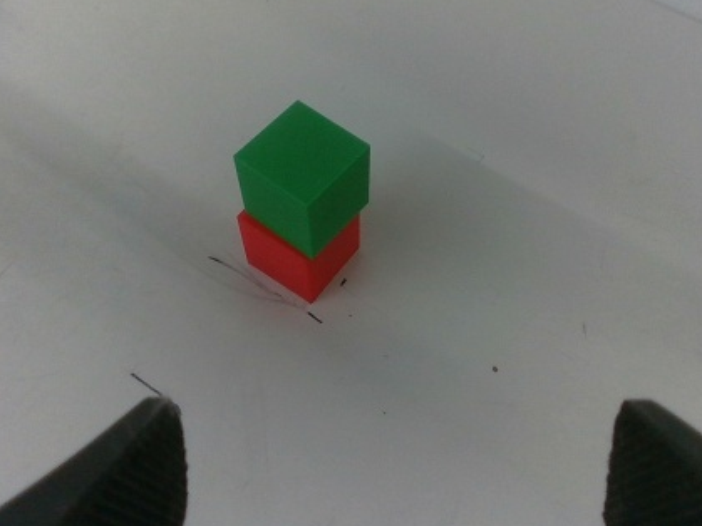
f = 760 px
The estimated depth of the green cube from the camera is 15 inches.
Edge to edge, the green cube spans 3 inches.
